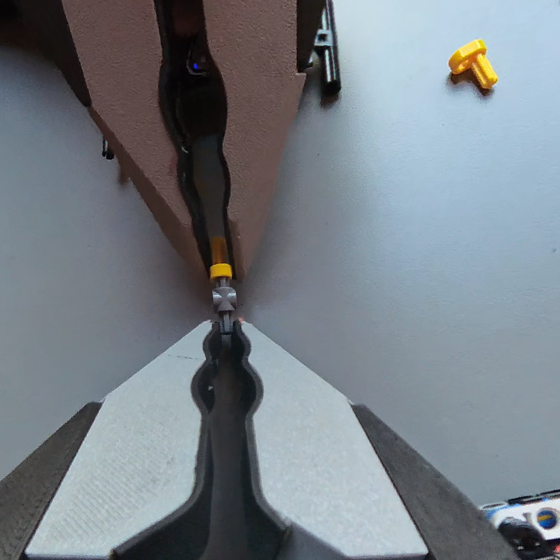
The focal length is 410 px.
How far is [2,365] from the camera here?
170 mm

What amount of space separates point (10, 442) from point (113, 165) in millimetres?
134

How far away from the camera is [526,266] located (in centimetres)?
14.2

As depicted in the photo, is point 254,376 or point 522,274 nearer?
point 254,376

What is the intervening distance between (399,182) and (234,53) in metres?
0.072

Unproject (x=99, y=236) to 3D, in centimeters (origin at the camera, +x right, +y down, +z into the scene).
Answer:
(-8.3, -1.8, 18.7)

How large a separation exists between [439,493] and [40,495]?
7.1cm

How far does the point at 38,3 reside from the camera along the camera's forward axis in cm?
12.0

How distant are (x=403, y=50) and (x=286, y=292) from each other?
104 mm

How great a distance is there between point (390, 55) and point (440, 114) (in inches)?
1.37

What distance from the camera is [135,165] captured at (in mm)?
132

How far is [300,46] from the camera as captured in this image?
12.7cm

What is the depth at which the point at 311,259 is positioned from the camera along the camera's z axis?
15.9 cm

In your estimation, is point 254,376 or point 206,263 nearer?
point 254,376

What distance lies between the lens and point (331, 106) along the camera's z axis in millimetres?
185

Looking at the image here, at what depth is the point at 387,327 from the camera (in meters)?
0.143

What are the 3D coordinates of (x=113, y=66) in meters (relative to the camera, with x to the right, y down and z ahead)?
(-0.047, -0.057, 0.124)

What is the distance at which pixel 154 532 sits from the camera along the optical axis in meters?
0.058

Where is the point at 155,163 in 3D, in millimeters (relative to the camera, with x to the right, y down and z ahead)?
(-39, -34, 132)

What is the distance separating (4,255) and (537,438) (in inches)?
9.03
